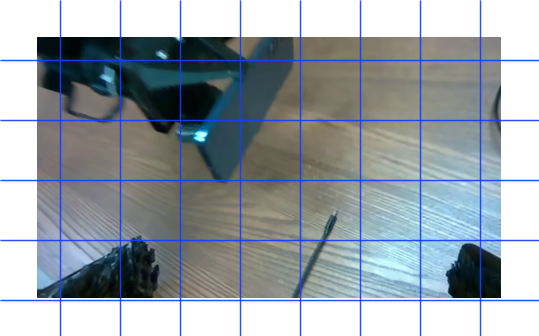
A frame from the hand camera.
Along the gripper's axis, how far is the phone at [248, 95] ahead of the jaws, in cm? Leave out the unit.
17.1
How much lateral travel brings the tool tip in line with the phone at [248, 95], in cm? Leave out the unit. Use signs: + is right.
-4.9
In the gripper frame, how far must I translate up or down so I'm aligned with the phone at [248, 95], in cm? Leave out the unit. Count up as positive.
0.4
